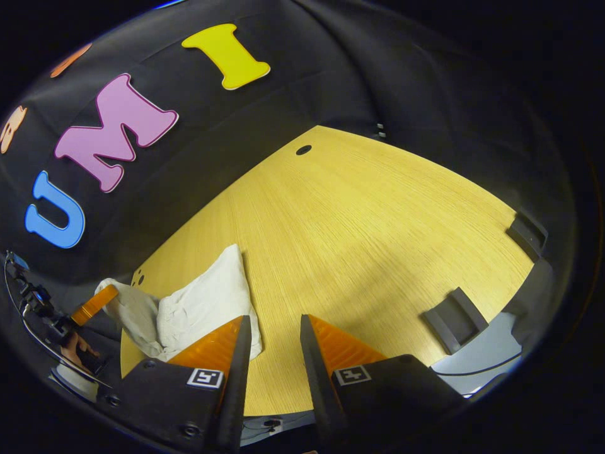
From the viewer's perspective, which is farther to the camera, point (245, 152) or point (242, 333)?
point (245, 152)

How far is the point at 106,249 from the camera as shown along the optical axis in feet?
1.80

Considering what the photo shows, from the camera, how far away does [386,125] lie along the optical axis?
2.502 feet

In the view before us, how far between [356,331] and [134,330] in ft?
1.58

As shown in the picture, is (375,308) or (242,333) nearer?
(242,333)

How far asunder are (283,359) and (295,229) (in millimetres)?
272

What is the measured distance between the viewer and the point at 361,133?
81.9 cm

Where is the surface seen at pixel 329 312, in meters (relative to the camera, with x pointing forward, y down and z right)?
(0.254, 0.131, 0.040)

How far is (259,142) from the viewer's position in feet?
2.25

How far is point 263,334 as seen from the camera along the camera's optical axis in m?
0.27

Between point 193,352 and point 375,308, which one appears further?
point 375,308

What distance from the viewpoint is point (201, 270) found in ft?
1.58

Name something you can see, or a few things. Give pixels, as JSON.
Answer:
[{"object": "trousers", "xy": [201, 306]}]

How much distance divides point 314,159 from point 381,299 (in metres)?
0.48

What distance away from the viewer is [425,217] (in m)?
0.27

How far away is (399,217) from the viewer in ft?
0.99

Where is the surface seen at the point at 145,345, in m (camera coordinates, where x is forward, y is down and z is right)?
(0.296, 0.329, -0.363)

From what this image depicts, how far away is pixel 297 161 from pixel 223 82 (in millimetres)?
388
